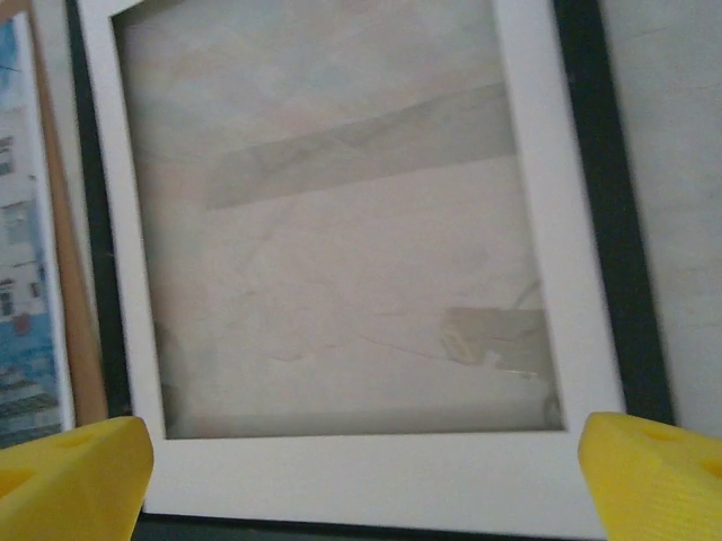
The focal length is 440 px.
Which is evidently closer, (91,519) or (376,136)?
(91,519)

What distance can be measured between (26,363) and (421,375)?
1.142 feet

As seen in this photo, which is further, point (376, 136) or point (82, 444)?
point (376, 136)

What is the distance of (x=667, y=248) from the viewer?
0.691 feet

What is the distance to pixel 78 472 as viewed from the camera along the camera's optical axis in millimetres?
71

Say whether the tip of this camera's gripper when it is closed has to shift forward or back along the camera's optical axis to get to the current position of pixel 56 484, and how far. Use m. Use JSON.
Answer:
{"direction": "back", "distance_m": 0.026}

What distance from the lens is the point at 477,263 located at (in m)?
0.24

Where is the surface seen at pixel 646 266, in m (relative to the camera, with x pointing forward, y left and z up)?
(0.203, -0.134, 0.003)

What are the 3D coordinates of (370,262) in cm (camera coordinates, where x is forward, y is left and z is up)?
(26.7, -0.9, 0.6)

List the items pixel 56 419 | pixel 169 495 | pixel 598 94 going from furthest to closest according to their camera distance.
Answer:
1. pixel 56 419
2. pixel 169 495
3. pixel 598 94

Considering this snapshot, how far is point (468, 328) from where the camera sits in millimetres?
245

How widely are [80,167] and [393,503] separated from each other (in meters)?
0.35

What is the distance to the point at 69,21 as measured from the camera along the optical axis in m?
0.33

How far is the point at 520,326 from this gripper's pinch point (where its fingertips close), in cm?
16.7

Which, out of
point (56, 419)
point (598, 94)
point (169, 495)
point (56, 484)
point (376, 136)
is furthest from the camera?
point (56, 419)

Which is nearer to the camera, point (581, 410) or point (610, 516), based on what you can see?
point (610, 516)

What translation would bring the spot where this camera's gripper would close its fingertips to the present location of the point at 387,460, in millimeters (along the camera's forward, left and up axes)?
(168, -17, -76)

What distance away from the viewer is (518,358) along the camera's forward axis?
0.773ft

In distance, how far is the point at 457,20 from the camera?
249mm

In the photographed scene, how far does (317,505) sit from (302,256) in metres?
0.15

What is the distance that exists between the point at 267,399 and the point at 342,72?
21.5 cm

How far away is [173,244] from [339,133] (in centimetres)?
14.8

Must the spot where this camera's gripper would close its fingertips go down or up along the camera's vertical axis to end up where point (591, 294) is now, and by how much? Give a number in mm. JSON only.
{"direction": "up", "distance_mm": 24}

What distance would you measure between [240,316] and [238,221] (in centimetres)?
6.5

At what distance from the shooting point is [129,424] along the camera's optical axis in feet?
0.28

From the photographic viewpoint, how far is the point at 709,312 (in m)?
0.20

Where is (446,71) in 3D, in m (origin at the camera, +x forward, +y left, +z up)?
(0.251, -0.051, 0.114)
